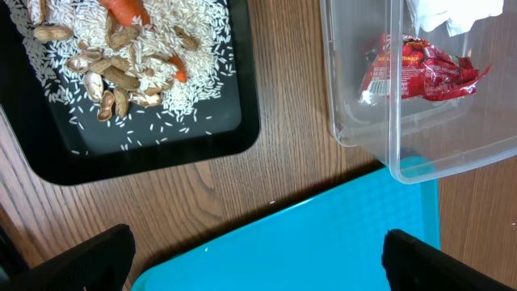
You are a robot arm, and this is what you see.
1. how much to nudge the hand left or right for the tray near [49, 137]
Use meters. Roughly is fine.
left 0.18 m
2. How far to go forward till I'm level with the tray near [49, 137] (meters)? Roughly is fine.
0.13 m
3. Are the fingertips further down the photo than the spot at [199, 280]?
no
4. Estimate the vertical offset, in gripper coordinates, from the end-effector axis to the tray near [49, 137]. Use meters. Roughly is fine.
down 0.02 m
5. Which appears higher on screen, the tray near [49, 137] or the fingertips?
the tray near [49, 137]
